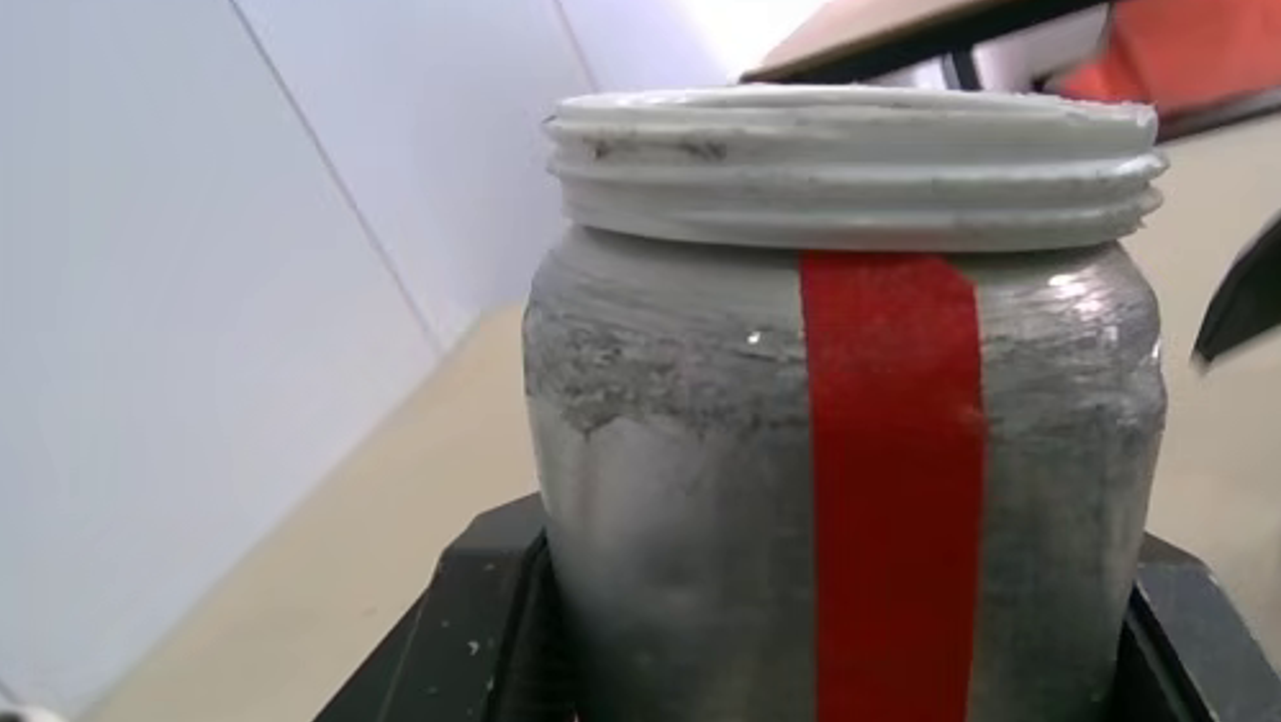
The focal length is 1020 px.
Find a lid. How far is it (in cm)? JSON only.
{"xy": [735, 165], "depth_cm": 5.9}
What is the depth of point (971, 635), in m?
0.06
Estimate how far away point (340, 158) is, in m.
0.72
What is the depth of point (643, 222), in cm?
6.3
